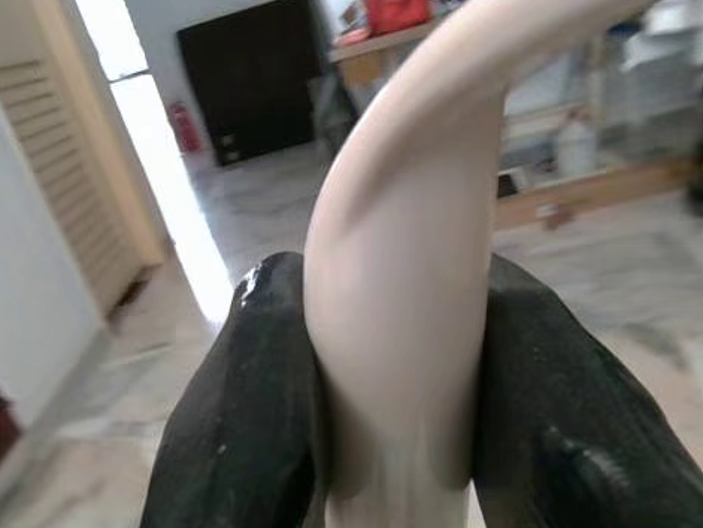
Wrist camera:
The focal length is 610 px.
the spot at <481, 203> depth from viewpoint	6 cm
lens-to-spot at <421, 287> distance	6 cm
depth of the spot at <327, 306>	6 cm
